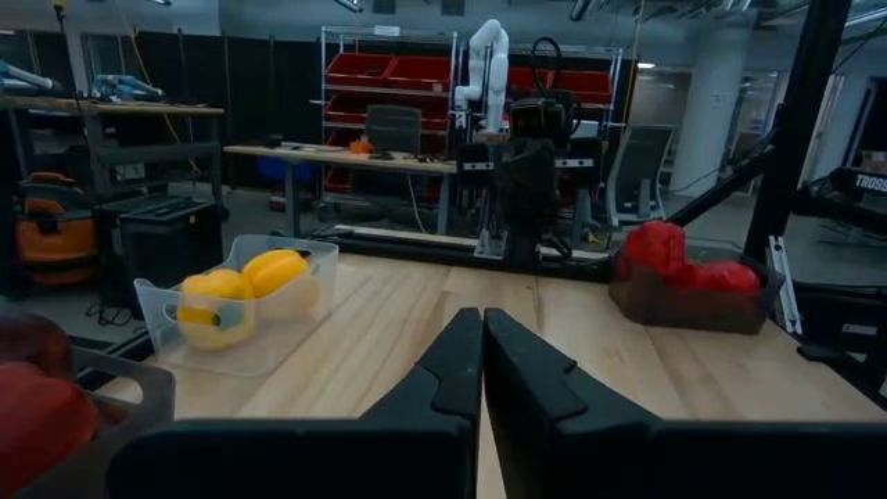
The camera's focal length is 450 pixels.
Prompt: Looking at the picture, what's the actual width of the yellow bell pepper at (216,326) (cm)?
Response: About 7.3 cm.

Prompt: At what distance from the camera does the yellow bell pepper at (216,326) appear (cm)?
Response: About 42.5 cm from the camera.

